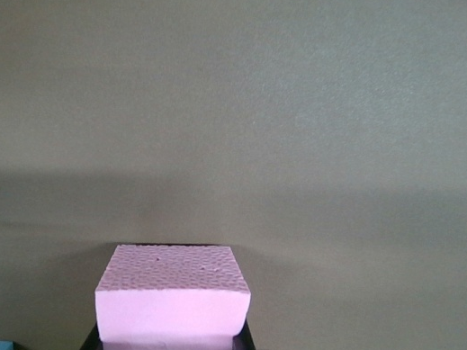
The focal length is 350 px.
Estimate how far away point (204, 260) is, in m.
0.16
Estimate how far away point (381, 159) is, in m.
0.19
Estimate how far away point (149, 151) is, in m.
0.18
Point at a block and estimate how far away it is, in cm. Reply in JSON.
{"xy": [171, 303], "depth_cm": 13.1}
